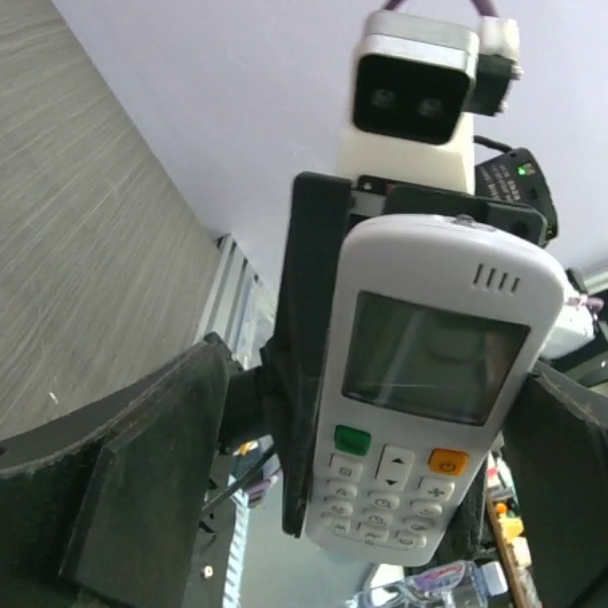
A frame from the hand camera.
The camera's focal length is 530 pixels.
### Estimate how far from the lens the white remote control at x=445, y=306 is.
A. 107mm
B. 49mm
A. 107mm

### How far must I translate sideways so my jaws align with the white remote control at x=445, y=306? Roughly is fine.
Right: 18mm

